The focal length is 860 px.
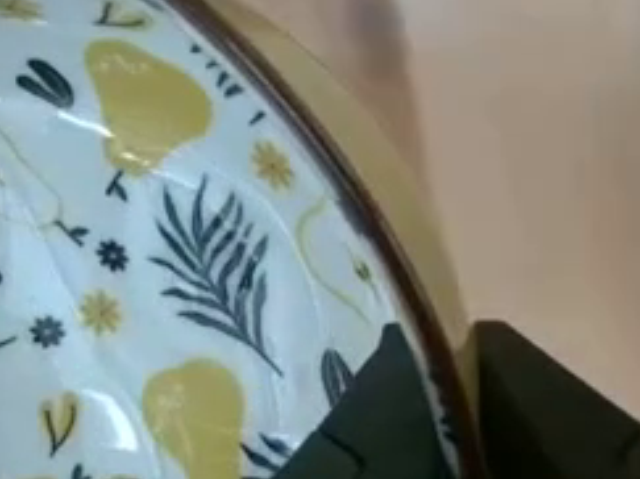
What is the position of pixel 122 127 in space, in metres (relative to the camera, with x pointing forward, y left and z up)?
(0.139, 0.031, 0.018)

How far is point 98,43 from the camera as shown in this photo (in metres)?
0.132

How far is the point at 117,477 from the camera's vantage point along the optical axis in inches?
6.09

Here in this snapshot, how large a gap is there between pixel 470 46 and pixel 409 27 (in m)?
0.015

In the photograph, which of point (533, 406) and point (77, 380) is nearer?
point (533, 406)

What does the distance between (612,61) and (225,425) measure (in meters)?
0.112

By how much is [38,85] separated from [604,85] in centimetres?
11.6

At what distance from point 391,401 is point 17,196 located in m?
0.094

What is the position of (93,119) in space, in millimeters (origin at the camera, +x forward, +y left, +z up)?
(141, 36, 19)

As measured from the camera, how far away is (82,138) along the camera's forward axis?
143mm

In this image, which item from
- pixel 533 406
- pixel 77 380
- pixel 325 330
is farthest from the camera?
pixel 77 380

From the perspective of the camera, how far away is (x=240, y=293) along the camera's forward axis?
14.0cm

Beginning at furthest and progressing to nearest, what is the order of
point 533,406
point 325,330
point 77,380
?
point 77,380 → point 325,330 → point 533,406

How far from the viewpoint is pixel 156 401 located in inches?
5.96

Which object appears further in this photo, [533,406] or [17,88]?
[17,88]

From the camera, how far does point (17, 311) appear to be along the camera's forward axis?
0.156 meters

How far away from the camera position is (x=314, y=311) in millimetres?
132

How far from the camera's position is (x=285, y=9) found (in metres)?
0.205

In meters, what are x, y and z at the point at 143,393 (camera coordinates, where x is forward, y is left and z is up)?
(0.152, 0.031, -0.027)

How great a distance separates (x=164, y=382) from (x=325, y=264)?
41 mm

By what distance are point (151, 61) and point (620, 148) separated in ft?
0.346

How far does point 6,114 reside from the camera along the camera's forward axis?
144 mm
